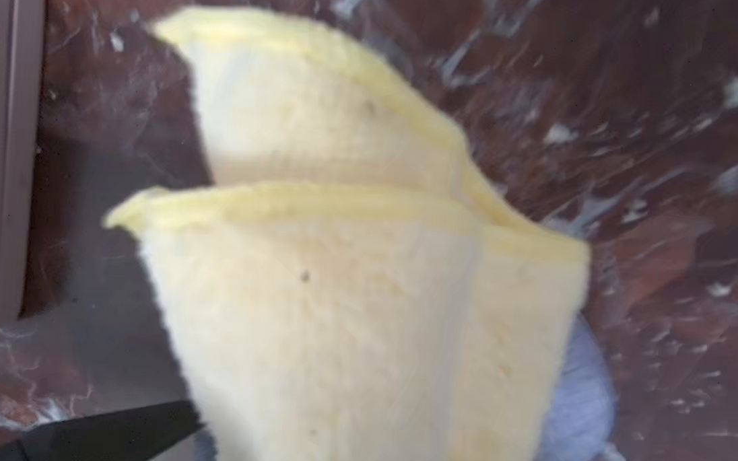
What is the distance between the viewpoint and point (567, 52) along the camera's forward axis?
0.151 m

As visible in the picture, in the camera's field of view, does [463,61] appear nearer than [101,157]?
Yes

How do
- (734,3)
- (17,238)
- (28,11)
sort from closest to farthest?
1. (734,3)
2. (28,11)
3. (17,238)

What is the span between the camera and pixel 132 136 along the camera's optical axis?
0.640 ft

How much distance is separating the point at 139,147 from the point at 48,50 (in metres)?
0.056

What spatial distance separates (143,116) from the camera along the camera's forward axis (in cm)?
19.3

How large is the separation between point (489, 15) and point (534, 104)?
1.16 inches

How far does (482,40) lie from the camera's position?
0.513 feet

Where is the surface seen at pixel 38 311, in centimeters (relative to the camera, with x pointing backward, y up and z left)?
(-22.5, -4.0, 17.2)

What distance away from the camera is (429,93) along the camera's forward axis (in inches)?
6.38

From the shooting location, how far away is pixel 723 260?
0.146 metres

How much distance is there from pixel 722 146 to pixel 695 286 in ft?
0.130

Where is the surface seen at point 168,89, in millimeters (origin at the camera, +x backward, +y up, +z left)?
(-188, 51, 81)

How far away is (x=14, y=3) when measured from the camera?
18.5 cm

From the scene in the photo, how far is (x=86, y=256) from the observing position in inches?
8.31

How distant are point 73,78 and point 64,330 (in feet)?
0.373

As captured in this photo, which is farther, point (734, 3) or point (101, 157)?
point (101, 157)
